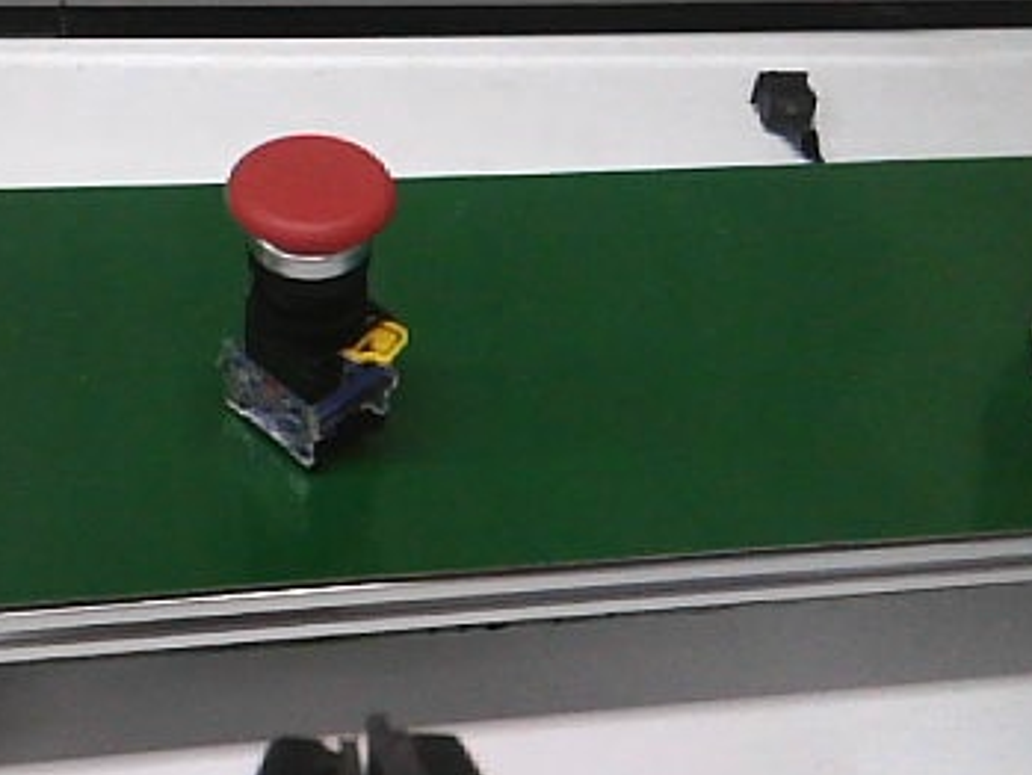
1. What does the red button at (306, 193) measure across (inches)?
Maybe 1.5 inches.
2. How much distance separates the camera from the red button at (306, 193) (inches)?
It's 12.8 inches away.
